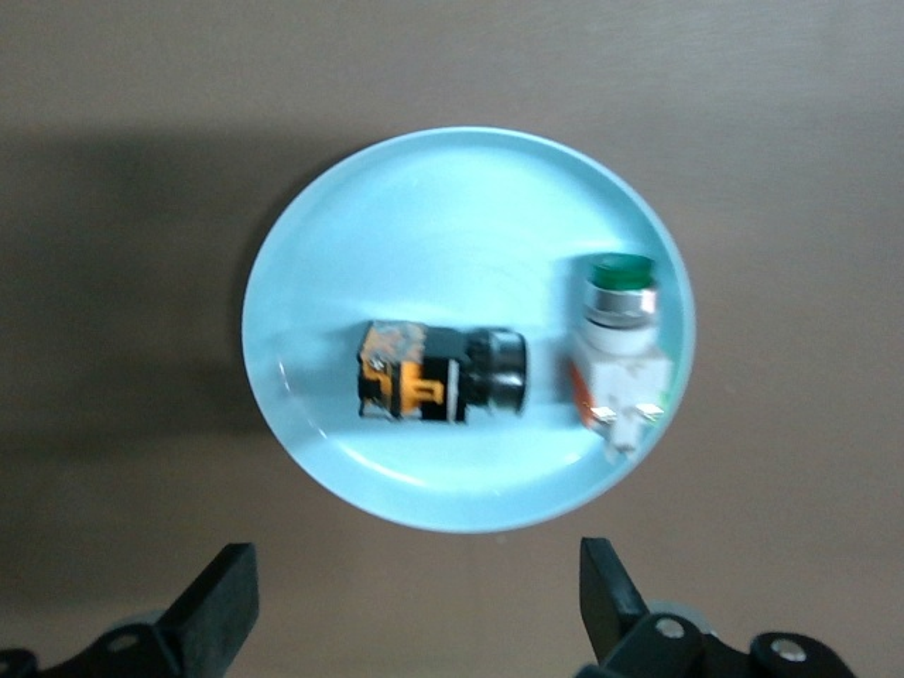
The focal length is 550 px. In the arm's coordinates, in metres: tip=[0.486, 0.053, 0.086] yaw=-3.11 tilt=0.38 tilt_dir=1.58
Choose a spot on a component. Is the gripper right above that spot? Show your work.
Component: at (425, 373)
Spot straight below the gripper: (431, 429)
Offset right in the picture ≈ -0.001 m
Offset up in the picture ≈ 0.024 m
Picture right, in the arm's axes = (cos(yaw), sin(yaw)) = (cos(-3.11), sin(-3.11)) = (-1.000, -0.032)
Picture up, in the arm's axes = (-sin(yaw), cos(yaw)) = (0.032, -1.000)
Move = offset right · picture right + offset up · picture up = -0.001 · (-1.000, -0.032) + 0.024 · (0.032, -1.000) = (0.002, -0.024) m
Goal = tip + move = (0.486, 0.053) + (0.002, -0.024) = (0.488, 0.029) m
Length of the move = √(0.002² + (-0.024)²) = 0.024 m
Lined up (within 0.02 m)? 0.024 ≥ 0.02, so no
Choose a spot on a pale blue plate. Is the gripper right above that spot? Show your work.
Pale blue plate: at (456, 226)
Spot straight below the gripper: (431, 429)
Offset right in the picture ≈ 0.011 m
Offset up in the picture ≈ 0.074 m
Picture right, in the arm's axes = (cos(yaw), sin(yaw)) = (cos(-3.11), sin(-3.11)) = (-1.000, -0.032)
Picture up, in the arm's axes = (-sin(yaw), cos(yaw)) = (0.032, -1.000)
Move = offset right · picture right + offset up · picture up = 0.011 · (-1.000, -0.032) + 0.074 · (0.032, -1.000) = (-0.009, -0.074) m
Goal = tip + move = (0.486, 0.053) + (-0.009, -0.074) = (0.477, -0.021) m
Length of the move = √((-0.009)² + (-0.074)²) = 0.075 m
Lined up (within 0.02 m)? 0.075 ≥ 0.02, so no
